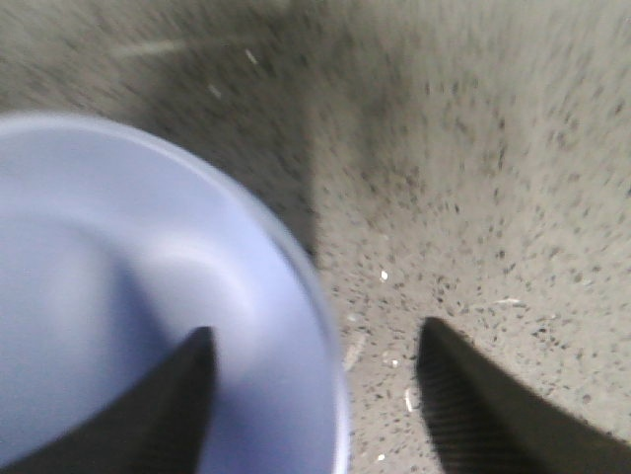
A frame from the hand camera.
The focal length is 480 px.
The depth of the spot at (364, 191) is 0.18 m.
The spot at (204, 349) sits 0.10 m from the camera.
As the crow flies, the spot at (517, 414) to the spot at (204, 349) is 0.06 m.
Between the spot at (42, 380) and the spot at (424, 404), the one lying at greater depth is the spot at (42, 380).
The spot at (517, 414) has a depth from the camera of 0.07 m.
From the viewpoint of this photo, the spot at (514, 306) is 0.18 m away.
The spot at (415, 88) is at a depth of 0.18 m.
